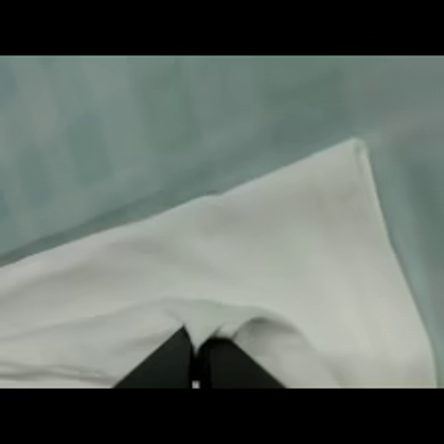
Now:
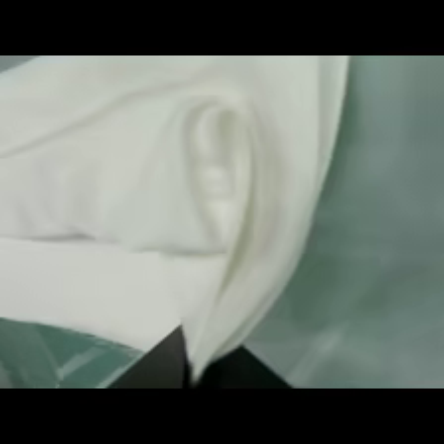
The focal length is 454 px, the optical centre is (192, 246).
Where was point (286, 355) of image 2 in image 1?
out of view
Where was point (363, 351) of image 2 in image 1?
out of view
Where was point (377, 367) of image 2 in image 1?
out of view
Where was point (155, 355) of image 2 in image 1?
on the gripper
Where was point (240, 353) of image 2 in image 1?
on the gripper
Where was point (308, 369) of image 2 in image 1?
out of view
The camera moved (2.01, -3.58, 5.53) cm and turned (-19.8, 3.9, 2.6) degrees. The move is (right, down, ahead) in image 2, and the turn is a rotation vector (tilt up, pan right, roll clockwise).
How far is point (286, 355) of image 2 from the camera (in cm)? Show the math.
Same point in image 1: out of view, so can't triangulate
Depth by eye ≈ 21.2 cm
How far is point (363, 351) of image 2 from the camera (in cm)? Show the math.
Same point in image 1: out of view, so can't triangulate
Depth by eye ≈ 18.1 cm
